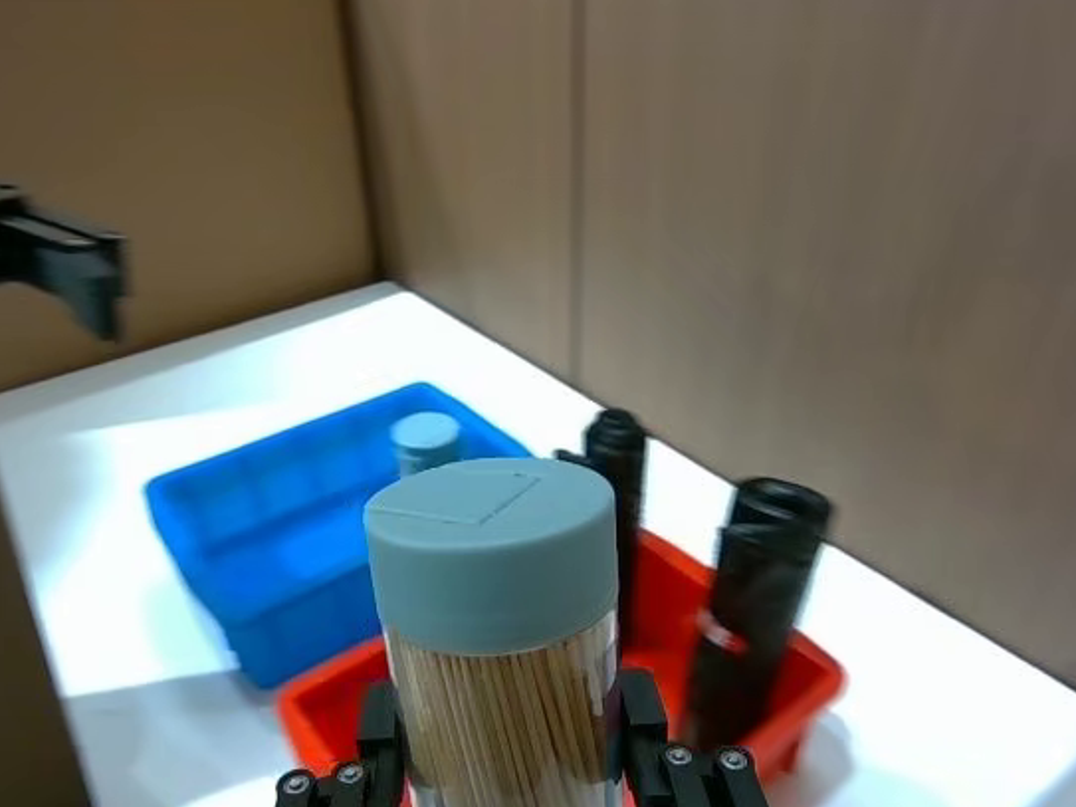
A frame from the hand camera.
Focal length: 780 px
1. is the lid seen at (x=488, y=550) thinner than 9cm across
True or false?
True.
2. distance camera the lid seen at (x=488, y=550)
Roughly 12.9cm from the viewpoint.
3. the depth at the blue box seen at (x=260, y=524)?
61.6cm.
